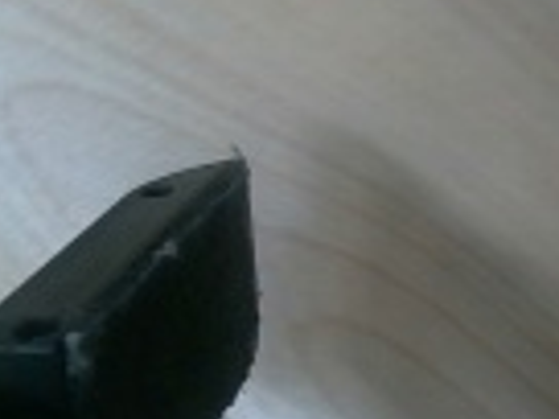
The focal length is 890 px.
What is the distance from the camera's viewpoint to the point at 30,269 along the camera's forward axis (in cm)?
13.3

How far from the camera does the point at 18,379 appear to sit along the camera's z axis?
0.069 m

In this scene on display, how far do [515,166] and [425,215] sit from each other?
14 mm

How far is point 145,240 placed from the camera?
0.082m

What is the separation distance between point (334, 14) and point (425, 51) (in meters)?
0.013

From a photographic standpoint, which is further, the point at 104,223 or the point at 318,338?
the point at 318,338

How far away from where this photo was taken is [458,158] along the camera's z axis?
119 millimetres

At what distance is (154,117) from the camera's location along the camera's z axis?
0.422 ft

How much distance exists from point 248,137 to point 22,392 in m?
0.063

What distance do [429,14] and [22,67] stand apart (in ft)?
0.183

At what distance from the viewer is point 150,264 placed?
0.079 m

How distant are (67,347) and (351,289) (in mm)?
60

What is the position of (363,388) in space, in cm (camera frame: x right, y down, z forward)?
(1.2, 2.4, 12.2)

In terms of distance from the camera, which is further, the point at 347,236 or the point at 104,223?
the point at 347,236

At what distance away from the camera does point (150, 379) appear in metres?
0.078

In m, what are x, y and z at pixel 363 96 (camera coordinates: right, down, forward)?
(0.012, -0.015, 0.122)

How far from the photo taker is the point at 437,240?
0.393 ft

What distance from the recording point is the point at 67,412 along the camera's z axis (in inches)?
2.71

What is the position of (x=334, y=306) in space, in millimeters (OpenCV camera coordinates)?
(8, 13, 123)
